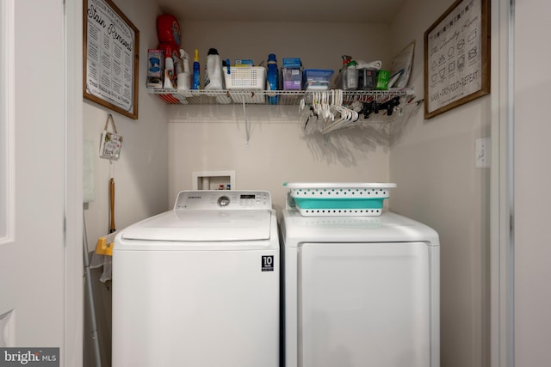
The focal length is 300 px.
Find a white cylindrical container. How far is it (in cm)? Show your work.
Position in the image: (213, 70)
Opposite edges: (213, 48), (213, 88)
Size in the image = 88 - 48 = 40 px
Physical size ~ 22.8 cm
Depth = focal length * physical size / size in the image = 300 * 22.8 / 40 = 171.0 cm
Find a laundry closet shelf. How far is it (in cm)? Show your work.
Position in the image: (266, 94)
Opposite edges: (150, 91), (411, 94)
Size in the image = sqrt((411 - 150)**2 + (94 - 91)**2) = 261 px
Physical size ~ 155.8 cm
Depth = focal length * physical size / size in the image = 300 * 155.8 / 261 = 179.1 cm
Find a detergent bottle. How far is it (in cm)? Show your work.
Position in the image: (196, 71)
Opposite edges: (195, 88), (196, 49)
Size in the image = sqrt((196 - 195)**2 + (88 - 49)**2) = 39 px
Physical size ~ 22.8 cm
Depth = focal length * physical size / size in the image = 300 * 22.8 / 39 = 175.4 cm
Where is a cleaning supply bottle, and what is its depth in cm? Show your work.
Position in the image: (272, 79)
Opposite edges: (272, 53), (273, 104)
Size in the image = sqrt((273 - 272)**2 + (104 - 53)**2) = 51 px
Physical size ~ 29.1 cm
Depth = focal length * physical size / size in the image = 300 * 29.1 / 51 = 171.2 cm
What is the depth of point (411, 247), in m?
1.19
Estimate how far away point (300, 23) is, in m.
2.01
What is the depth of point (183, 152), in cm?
202.0
